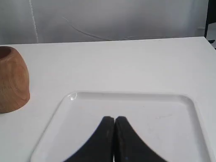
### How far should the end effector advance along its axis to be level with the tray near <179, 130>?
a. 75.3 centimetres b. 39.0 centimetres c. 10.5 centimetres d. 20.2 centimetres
d. 20.2 centimetres

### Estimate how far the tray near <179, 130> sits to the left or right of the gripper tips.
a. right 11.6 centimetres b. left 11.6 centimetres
a. right 11.6 centimetres

